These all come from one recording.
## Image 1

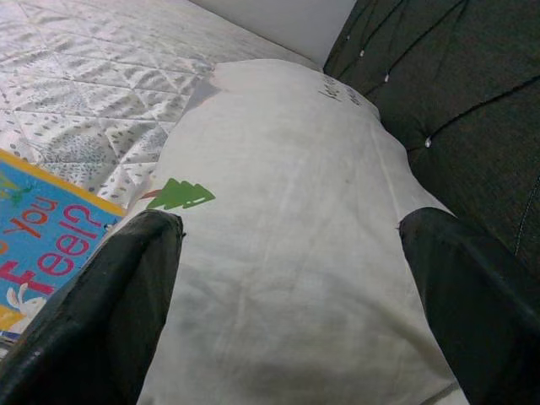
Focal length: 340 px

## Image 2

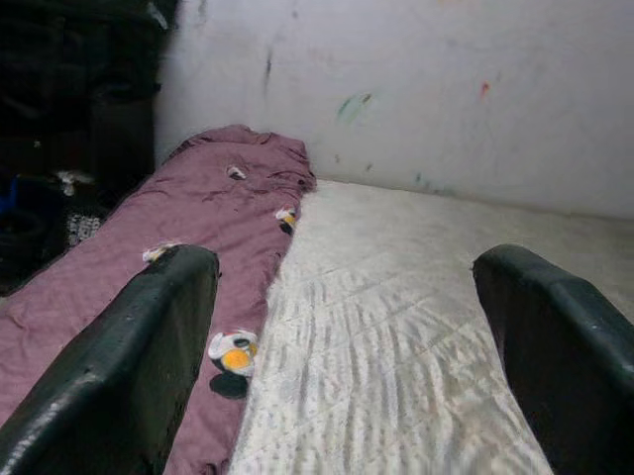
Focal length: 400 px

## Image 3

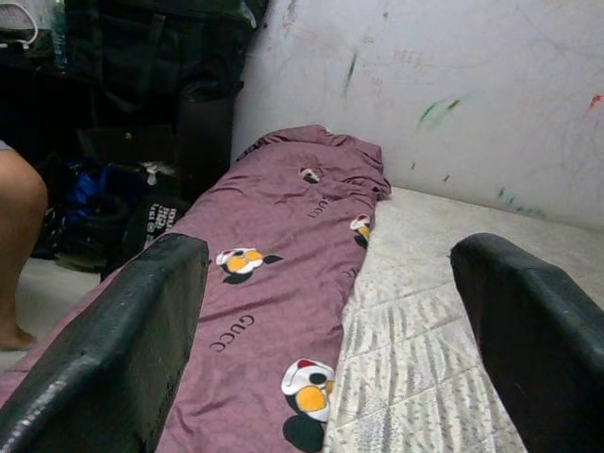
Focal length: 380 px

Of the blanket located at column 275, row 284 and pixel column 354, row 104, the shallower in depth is the blanket located at column 275, row 284.
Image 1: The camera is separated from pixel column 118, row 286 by 61 mm.
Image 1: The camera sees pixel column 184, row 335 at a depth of 218 mm.
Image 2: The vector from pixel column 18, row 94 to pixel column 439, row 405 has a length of 1183 mm.
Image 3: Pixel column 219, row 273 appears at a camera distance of 729 mm.
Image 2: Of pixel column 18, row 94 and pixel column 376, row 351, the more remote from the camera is pixel column 18, row 94.
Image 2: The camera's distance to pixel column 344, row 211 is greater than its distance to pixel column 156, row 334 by 1144 mm.
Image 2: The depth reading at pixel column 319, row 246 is 987 mm.
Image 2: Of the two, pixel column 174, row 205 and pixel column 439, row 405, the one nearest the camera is pixel column 439, row 405.
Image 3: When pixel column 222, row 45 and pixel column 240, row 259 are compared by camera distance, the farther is pixel column 222, row 45.
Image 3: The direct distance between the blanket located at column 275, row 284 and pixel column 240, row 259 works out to 105 mm.
